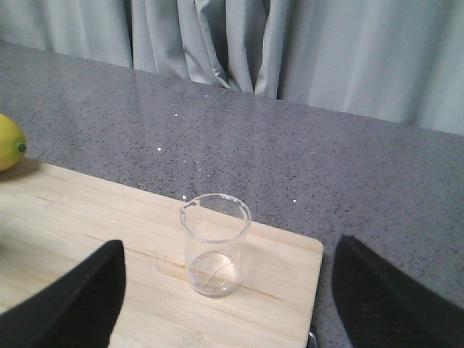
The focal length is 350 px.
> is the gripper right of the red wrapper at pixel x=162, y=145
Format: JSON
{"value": null}
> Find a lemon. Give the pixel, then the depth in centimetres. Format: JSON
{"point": [9, 141], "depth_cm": 34.0}
